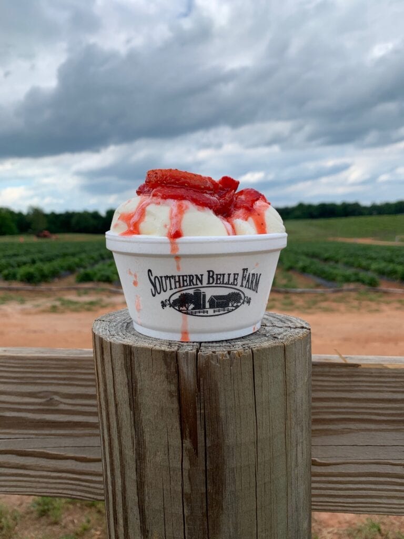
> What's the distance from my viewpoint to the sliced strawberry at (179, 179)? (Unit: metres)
0.454
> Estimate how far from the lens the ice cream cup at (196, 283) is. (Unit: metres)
0.427
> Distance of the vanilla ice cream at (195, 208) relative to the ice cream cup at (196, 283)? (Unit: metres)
0.048
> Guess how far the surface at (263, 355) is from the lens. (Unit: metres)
0.424
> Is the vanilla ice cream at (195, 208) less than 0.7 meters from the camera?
Yes
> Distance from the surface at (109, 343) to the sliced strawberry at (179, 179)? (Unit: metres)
0.115
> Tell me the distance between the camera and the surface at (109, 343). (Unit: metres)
0.439
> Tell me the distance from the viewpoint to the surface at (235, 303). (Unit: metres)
0.446
